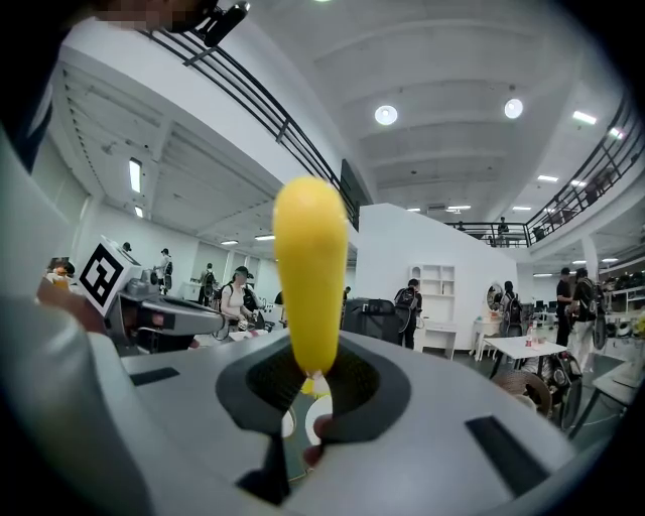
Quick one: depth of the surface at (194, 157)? The surface at (194, 157) sits about 152.6 cm away.
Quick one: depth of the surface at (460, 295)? The surface at (460, 295) sits about 246.3 cm away.
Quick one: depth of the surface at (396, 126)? The surface at (396, 126) sits about 360.9 cm away.
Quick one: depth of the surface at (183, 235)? The surface at (183, 235) sits about 460.0 cm away.
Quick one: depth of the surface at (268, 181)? The surface at (268, 181) sits about 174.6 cm away.
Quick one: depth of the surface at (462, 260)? The surface at (462, 260) sits about 261.7 cm away.
